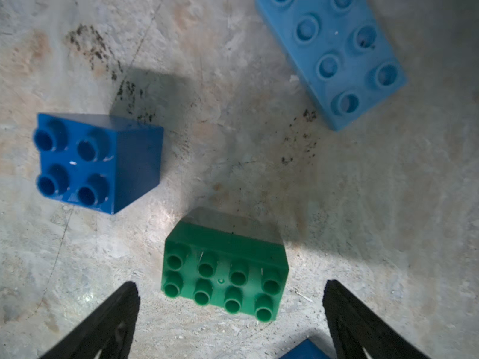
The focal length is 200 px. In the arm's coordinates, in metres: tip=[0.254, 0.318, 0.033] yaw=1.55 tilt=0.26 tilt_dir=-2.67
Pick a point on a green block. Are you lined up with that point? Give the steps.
Green block: at (223, 269)
Spot straight below the gripper: (230, 285)
Error right in the image ≈ -0.004 m
Error up in the image ≈ 0.005 m
Image right, in the arm's axes = (cos(yaw), sin(yaw)) = (cos(1.55), sin(1.55)) = (0.021, 1.000)
Image up, in the arm's axes = (-sin(yaw), cos(yaw)) = (-1.000, 0.021)
Move = error right * image right + error up * image up = -0.004 * (0.021, 1.000) + 0.005 * (-1.000, 0.021) = (-0.005, -0.004) m
Target = tip + move = (0.254, 0.318) + (-0.005, -0.004) = (0.249, 0.314) m
Length of the move = sqrt((-0.005)^2 + (-0.004)^2) = 0.006 m
Lined up (within 0.02 m)? 0.006 < 0.02, so yes
